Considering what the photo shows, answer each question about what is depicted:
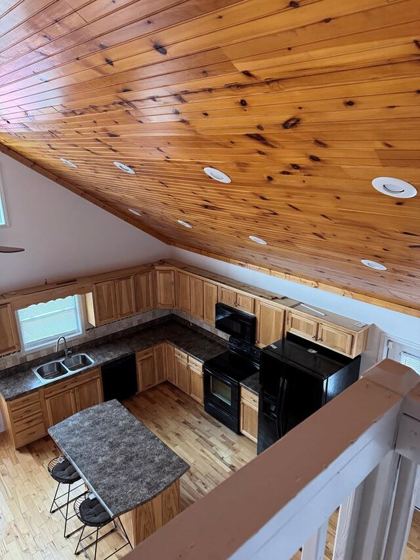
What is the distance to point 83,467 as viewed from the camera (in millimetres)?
3625

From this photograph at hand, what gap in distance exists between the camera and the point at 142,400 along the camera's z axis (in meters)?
5.98

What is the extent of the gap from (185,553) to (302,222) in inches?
87.3

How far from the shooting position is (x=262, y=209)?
8.55ft

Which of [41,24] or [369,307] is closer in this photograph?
[41,24]

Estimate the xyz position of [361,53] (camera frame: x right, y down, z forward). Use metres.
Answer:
(0.38, -0.57, 0.95)

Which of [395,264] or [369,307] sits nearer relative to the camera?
[395,264]

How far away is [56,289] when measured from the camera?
5.24 meters

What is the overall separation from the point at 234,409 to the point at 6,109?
4222 millimetres

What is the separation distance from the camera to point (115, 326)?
618 cm

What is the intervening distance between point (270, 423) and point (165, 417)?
176cm

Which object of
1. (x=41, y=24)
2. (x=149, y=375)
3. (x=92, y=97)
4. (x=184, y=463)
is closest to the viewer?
(x=41, y=24)

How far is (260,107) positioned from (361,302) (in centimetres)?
326

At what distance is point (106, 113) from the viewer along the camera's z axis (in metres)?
2.04

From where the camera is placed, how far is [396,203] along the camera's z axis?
1690 mm

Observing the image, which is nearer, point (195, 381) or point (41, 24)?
point (41, 24)

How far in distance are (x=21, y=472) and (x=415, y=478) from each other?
5075 millimetres

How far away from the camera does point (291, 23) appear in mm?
949

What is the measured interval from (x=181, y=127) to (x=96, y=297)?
4203 mm

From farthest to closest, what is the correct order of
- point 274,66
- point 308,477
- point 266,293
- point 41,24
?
point 266,293, point 41,24, point 274,66, point 308,477

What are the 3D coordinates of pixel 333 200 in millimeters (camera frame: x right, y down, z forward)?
(627, -405, 1946)

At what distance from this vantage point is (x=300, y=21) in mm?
934

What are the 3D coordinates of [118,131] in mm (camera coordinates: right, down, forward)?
(-541, -877, 2256)
